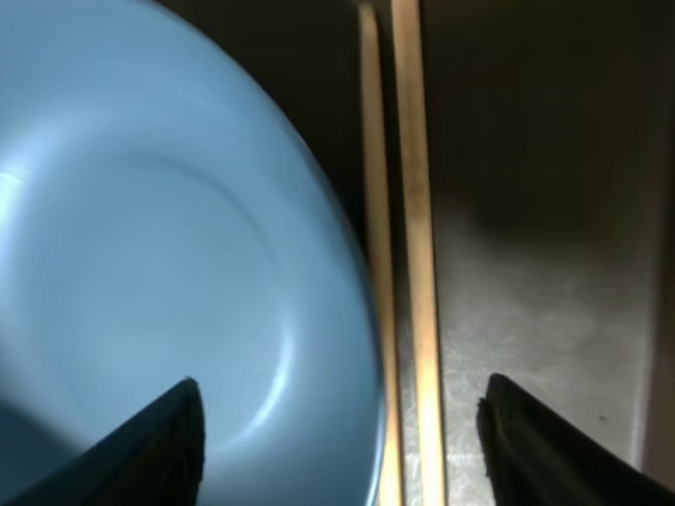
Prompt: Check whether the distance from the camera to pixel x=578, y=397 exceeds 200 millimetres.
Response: No.

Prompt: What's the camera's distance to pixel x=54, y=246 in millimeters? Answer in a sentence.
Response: By my estimate, pixel x=54, y=246 is 173 millimetres from the camera.

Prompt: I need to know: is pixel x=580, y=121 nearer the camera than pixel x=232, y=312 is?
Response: Yes.

